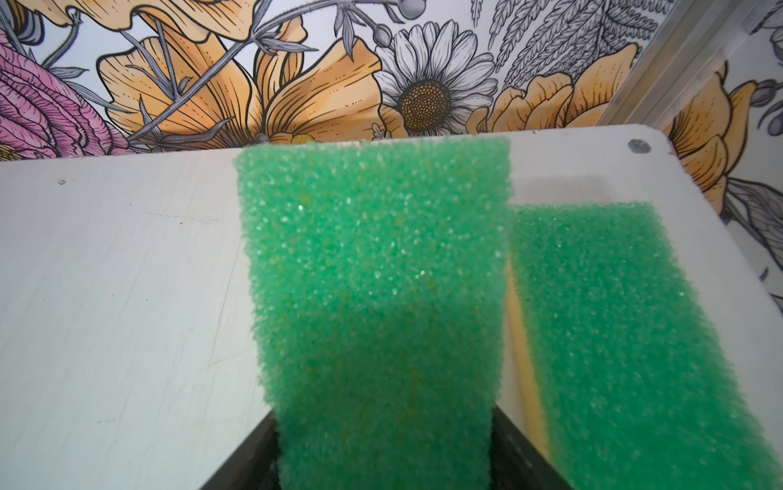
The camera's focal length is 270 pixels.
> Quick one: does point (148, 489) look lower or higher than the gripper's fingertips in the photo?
Point (148, 489) is lower in the photo.
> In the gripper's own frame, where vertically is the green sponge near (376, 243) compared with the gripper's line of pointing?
About 61 mm up.
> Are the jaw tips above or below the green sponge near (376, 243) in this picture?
The jaw tips appear below the green sponge near (376, 243) in the picture.
